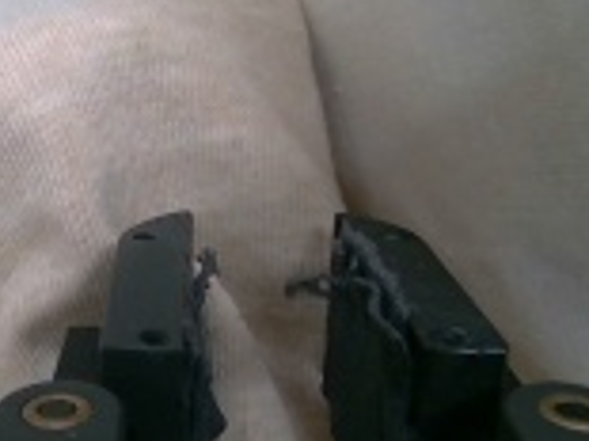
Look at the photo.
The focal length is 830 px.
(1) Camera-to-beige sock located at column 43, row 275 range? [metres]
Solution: 0.089 m
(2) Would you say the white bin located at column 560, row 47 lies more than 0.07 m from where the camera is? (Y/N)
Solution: Y
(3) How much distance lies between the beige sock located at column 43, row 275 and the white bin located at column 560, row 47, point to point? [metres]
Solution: 0.058 m
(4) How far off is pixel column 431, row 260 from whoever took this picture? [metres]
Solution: 0.095 m
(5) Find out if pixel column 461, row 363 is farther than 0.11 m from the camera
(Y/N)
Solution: N
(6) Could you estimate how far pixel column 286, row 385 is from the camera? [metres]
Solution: 0.098 m
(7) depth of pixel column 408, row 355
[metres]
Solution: 0.082 m
